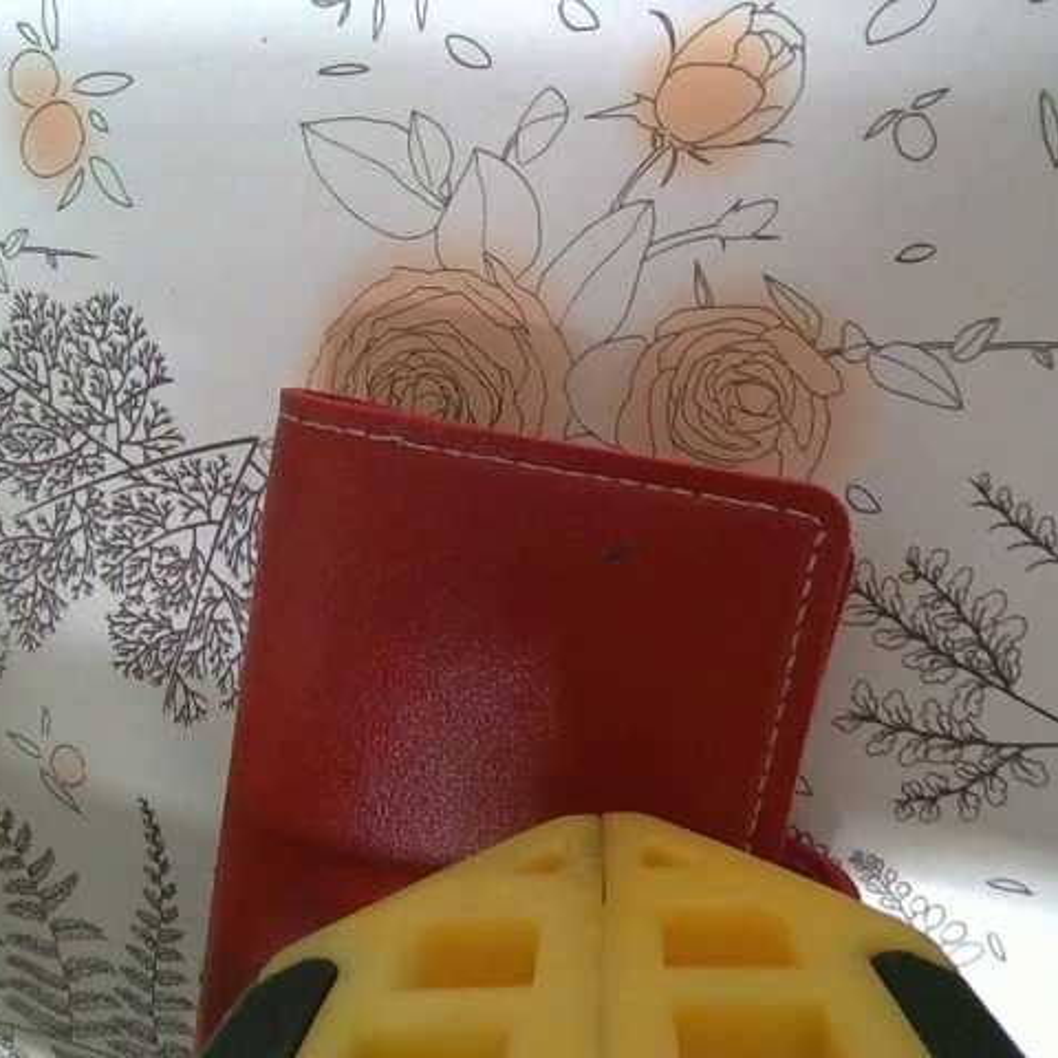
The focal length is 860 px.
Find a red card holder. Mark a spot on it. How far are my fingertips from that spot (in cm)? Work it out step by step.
Where the fingertips would meet: pixel (601, 856), depth: about 9.3 cm
Red card holder: pixel (543, 620), depth: about 9.9 cm
Ahead = object depth - fingertip depth = 9.9 - 9.3 = 0.6 cm
Right of the fingertips: about -0.7 cm
Down from the fingertips: about -2.5 cm
Distance = sqrt(ahead^2 + right^2 + down^2) = sqrt(0.6^2 + (-0.7)^2 + (-2.5)^2) = 2.7 cm
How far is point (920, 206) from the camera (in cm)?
10.1
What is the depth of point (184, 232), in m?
0.130
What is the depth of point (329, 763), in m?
0.108
